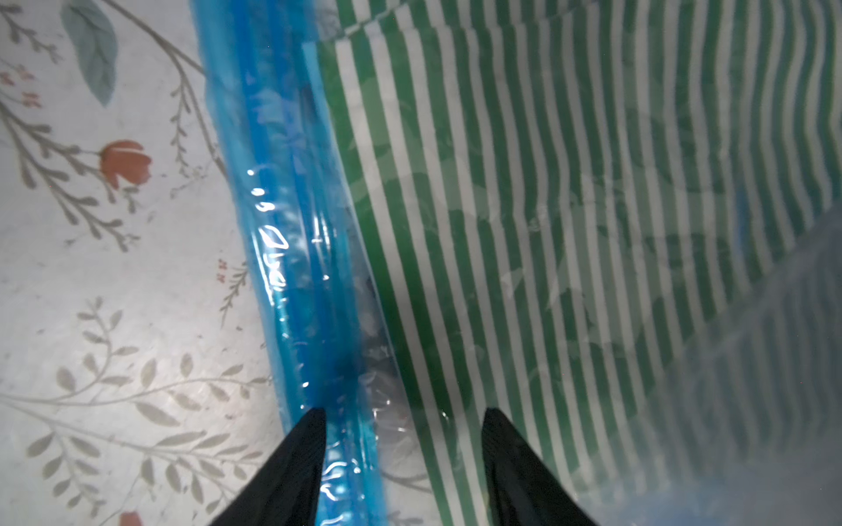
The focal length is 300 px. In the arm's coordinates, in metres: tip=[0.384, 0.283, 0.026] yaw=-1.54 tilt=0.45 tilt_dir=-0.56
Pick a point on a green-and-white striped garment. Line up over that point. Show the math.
Green-and-white striped garment: at (592, 159)
Spot straight below the gripper: (404, 411)
Gap right in the picture ≈ 0.067 m
Gap up in the picture ≈ 0.083 m
Picture right, in the arm's axes = (cos(yaw), sin(yaw)) = (cos(-1.54), sin(-1.54)) = (0.031, -1.000)
Picture up, in the arm's axes = (-sin(yaw), cos(yaw)) = (1.000, 0.031)
Move = gap right × picture right + gap up × picture up = 0.067 × (0.031, -1.000) + 0.083 × (1.000, 0.031) = (0.085, -0.064) m
Goal = tip + move = (0.384, 0.283) + (0.085, -0.064) = (0.469, 0.219) m
Length of the move = √(0.085² + (-0.064)²) = 0.106 m
Already lined up (within 0.02 m)? 0.106 ≥ 0.02, so no
